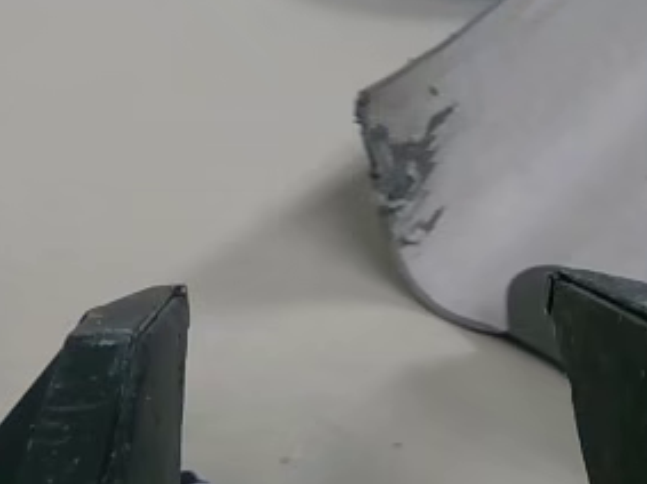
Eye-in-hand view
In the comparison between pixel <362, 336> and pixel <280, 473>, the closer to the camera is pixel <280, 473>.
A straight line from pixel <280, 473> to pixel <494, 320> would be 5.8 cm long.
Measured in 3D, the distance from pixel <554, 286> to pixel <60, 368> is 6.2 cm.
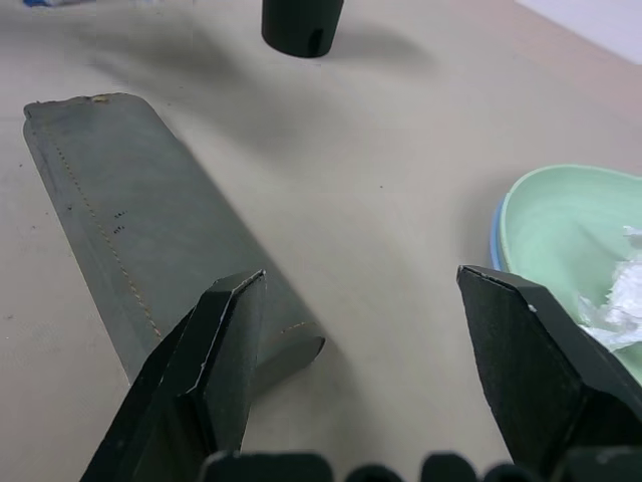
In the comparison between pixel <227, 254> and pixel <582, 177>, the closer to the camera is pixel <227, 254>.
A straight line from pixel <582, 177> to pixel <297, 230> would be 17.6 cm long.
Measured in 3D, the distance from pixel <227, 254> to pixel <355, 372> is 6.6 cm.
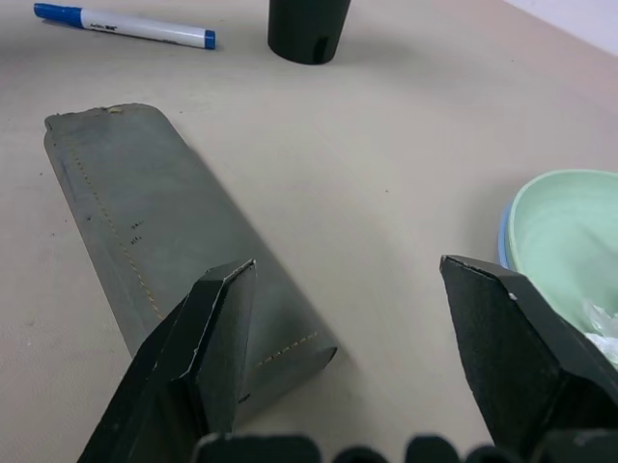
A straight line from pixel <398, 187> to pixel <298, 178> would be 6.2 cm long.
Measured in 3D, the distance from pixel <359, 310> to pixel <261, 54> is 23.9 cm.
